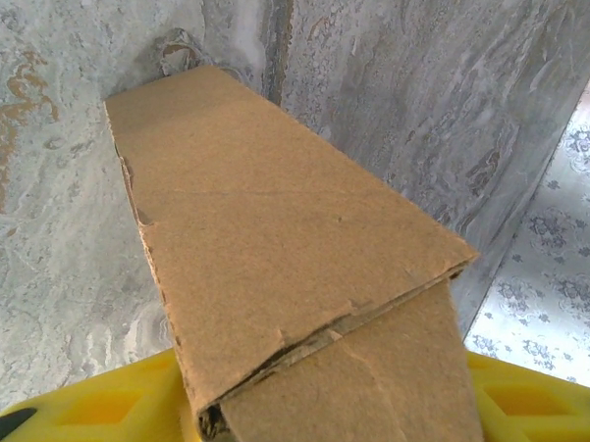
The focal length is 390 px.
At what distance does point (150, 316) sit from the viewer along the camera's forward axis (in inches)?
9.77

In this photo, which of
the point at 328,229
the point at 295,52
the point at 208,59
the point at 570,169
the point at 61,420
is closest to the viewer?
the point at 61,420

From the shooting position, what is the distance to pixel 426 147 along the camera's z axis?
0.308m

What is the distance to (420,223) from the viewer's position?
8.1 centimetres

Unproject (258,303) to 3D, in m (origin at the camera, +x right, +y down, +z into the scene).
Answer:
(-0.007, 0.015, 0.070)

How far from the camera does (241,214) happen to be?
90mm

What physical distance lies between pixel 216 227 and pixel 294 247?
0.063ft

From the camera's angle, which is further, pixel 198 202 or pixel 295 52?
pixel 295 52

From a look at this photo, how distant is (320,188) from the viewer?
3.69 inches

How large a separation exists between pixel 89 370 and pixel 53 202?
123mm

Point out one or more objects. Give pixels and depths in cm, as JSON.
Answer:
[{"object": "box", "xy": [281, 250], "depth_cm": 7.9}]

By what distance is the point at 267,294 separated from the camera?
0.234 feet

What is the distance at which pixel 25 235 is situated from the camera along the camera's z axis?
0.596 ft

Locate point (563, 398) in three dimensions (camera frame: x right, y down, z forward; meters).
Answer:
(0.045, 0.030, 0.062)

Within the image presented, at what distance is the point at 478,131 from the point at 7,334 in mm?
368

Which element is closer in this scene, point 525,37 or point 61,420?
point 61,420

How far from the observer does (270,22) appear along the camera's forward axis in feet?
0.622

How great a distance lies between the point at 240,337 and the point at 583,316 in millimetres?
552
